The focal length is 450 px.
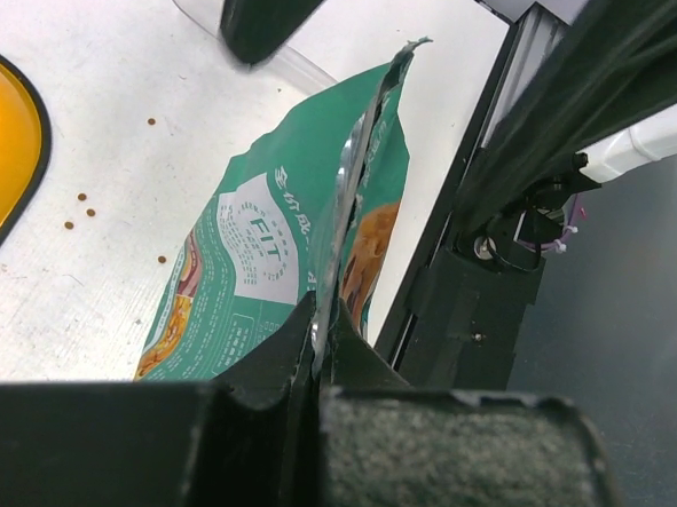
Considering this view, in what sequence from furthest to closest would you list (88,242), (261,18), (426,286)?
(426,286), (88,242), (261,18)

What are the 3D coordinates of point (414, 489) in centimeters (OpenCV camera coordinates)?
(0.5, 1.5, 2.9)

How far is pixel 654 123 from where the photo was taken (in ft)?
1.189

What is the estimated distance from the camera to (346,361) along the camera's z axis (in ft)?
0.294

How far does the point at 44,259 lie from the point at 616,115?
1.481ft

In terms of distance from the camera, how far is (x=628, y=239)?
620mm

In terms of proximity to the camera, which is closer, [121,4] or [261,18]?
[261,18]

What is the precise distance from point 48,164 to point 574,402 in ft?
2.078

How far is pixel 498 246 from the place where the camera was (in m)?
0.537

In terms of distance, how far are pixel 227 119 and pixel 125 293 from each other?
0.678 feet

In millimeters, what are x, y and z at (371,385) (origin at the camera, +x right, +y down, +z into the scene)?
(6, 23, 78)

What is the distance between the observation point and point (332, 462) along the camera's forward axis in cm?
3.0

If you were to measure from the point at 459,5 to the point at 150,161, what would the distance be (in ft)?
1.503

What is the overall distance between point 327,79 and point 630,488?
0.618 meters

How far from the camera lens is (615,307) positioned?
59.2 centimetres

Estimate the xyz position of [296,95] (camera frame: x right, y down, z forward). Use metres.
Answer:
(-0.048, -0.179, 0.510)

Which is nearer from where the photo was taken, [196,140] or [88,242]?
[88,242]

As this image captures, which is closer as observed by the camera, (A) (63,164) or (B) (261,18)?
(B) (261,18)

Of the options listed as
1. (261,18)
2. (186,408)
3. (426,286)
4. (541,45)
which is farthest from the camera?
(541,45)

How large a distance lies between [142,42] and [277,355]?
48.6 cm

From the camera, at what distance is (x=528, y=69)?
0.621 metres

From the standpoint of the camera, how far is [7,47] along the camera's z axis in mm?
429

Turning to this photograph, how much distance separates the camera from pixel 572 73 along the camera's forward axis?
0.243ft
